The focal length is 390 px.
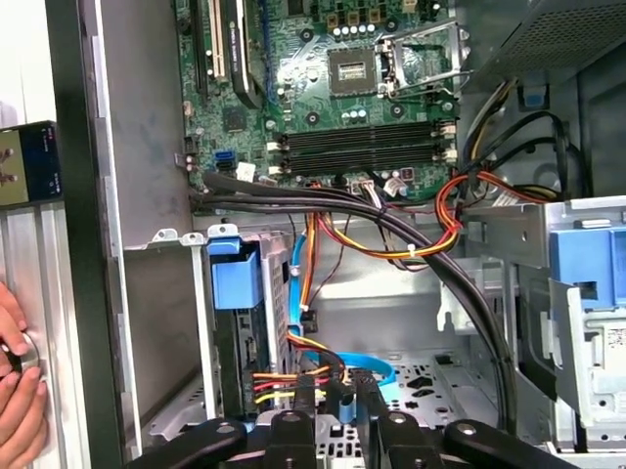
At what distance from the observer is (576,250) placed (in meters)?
0.186

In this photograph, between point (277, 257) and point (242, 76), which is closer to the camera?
point (277, 257)

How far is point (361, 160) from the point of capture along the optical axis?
0.343m

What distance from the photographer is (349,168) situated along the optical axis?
342 millimetres

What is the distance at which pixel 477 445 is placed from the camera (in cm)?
9.8

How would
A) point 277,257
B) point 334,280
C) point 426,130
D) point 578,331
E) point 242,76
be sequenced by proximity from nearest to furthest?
1. point 578,331
2. point 277,257
3. point 242,76
4. point 426,130
5. point 334,280

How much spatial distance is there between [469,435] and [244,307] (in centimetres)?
14.3

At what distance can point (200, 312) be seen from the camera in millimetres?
225

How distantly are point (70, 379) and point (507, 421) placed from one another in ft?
1.370

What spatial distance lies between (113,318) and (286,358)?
0.382ft

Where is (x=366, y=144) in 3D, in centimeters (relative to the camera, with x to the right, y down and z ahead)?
(4.7, -8.4, 34.4)

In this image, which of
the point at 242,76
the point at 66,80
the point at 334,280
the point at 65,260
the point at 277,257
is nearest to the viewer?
the point at 66,80

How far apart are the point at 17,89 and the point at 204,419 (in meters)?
0.389

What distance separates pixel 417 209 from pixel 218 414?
23.1 cm

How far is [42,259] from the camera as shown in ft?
1.330

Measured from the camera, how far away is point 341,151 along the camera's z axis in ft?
1.132

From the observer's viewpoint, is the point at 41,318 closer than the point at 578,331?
No

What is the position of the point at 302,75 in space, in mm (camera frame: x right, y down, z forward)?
(-10, -149, 352)

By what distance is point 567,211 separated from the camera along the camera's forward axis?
7.58 inches

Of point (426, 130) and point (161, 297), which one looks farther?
point (426, 130)

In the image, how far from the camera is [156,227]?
0.305 meters

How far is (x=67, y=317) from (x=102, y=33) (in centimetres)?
31.1

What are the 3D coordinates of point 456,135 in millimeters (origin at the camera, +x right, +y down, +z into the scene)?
(128, -93, 344)
